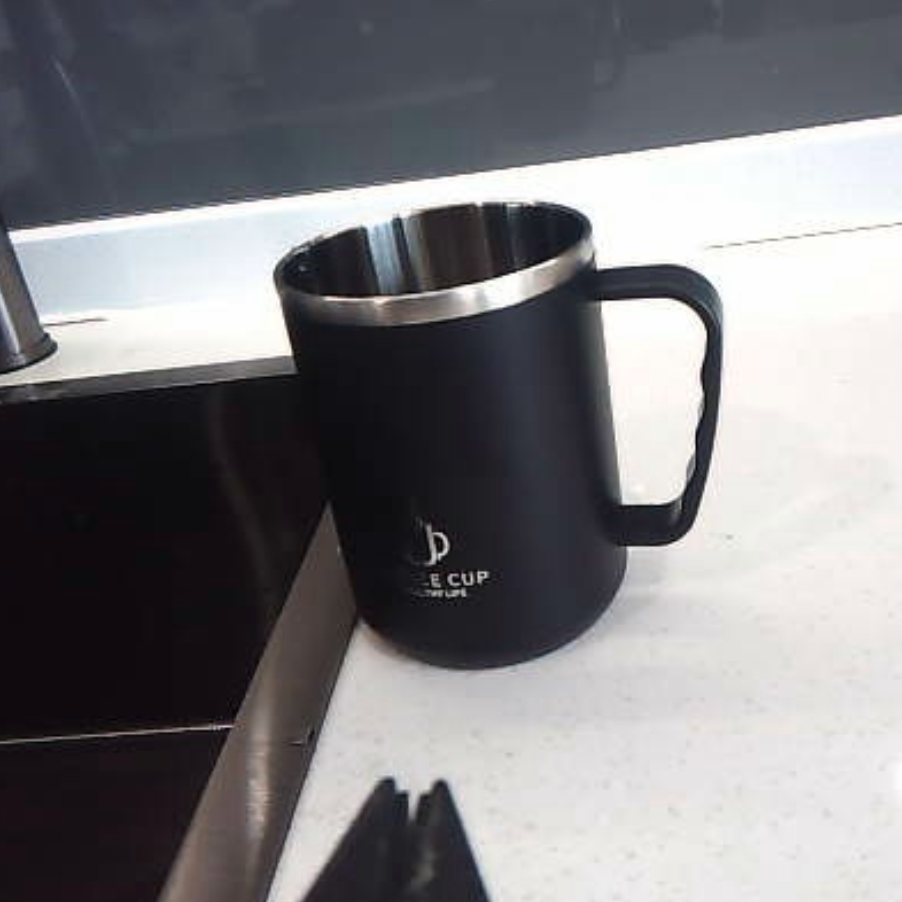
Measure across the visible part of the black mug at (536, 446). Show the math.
Physical span ~ 12.6 cm
Endpoints: (475, 204), (582, 629)
Apparent span = sqrt((582 - 475)**2 + (629 - 204)**2) = 438 px
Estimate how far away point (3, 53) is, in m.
0.582
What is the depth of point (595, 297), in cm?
26.6
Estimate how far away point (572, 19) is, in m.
0.569
